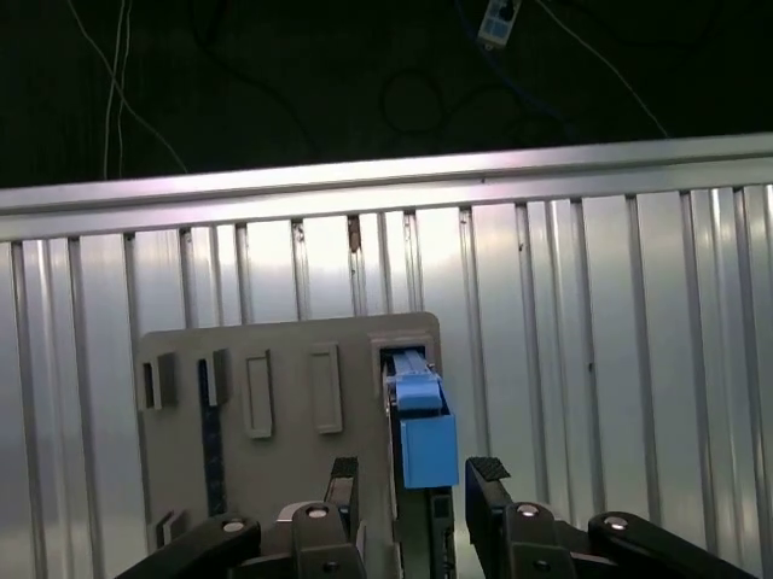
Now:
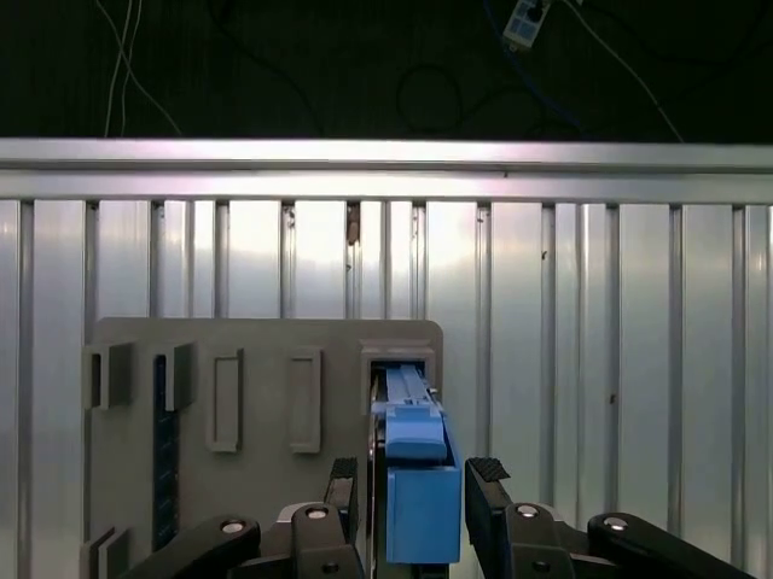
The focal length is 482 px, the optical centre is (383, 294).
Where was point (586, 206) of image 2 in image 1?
[553, 203]
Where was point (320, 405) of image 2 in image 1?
[339, 392]
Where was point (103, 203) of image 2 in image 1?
[138, 234]
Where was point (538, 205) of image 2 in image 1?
[511, 205]
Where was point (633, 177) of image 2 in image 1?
[592, 175]
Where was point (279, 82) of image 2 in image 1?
[267, 98]
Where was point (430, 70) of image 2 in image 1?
[411, 75]
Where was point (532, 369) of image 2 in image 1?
[518, 347]
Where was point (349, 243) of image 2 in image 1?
[352, 250]
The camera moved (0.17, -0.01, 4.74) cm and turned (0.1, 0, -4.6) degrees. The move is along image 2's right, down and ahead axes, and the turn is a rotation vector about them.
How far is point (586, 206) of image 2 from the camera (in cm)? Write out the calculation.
Match in image 1: (553, 203)
Lens distortion: small
Corrected for the turn = (553, 203) rotated by (-0.1, 0, 4.6) degrees = (560, 218)
Disparity in x = 560 − 586 = -26 px
Pixels from centre = 560 − 383 = 177 px
Depth = (focal length × move right − pixels from centre × move ahead) ÷ disparity = (482 × 0.17 − 177 × 4.74) ÷ (-26) = (81.94 − 838.98) ÷ (-26) = -757.04 ÷ (-26) = 29.1 cm
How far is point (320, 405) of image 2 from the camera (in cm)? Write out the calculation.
Match in image 1: (339, 392)
Lens distortion: small
Corrected for the turn = (339, 392) rotated by (-0.1, 0, 4.6) degrees = (331, 389)
Disparity in y = 389 − 405 = -16 px
Pixels from centre = 389 − 294 = 95 px
Depth = (focal length × move down − pixels from centre × move ahead) ÷ disparity = (482 × (-0.01) − 95 × 4.74) ÷ (-16) = (-4.82 − 450.3) ÷ (-16) = -455.12 ÷ (-16) = 28.4 cm
